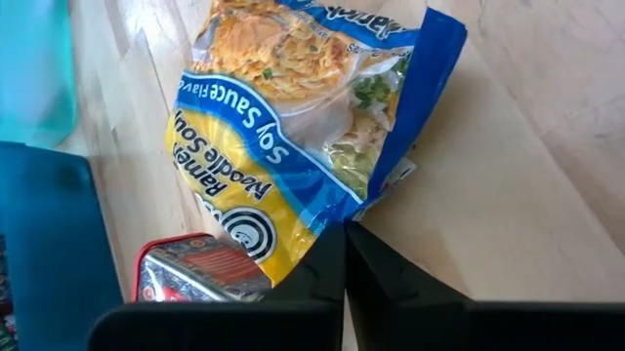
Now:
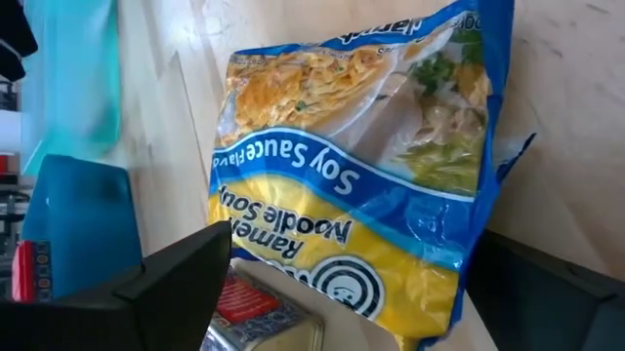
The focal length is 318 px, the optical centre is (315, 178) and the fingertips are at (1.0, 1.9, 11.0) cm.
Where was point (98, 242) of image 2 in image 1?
[59, 233]
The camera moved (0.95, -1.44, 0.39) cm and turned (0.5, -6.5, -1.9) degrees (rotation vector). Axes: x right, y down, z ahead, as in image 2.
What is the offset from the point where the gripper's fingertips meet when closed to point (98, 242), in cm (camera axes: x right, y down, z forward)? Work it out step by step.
Match in image 1: (59, 233)
Lens distortion: small
Without the rotation = (59, 233) rotated by (-0.5, 6.5, 1.9) degrees = (112, 224)
Disparity in y = 224 - 242 = -18 px
Pixels from centre = 224 - 178 = 46 px
Depth = (focal length * move down - pixels from centre * move ahead) / disparity = (318 * (-1.44) - 46 * 0.39) / (-18) = (-457.92 - 17.94) / (-18) = -475.86 / (-18) = 26.4 cm
Right of the camera ≈ -18.3 cm
Down from the camera ≈ 5.4 cm
Offset = (right, down, depth) - fingertips = (-18.3, 5.4, 26.4) - (1.0, 1.9, 11.0) = (-19.3, 3.5, 15.4) cm
Between the fingers? no
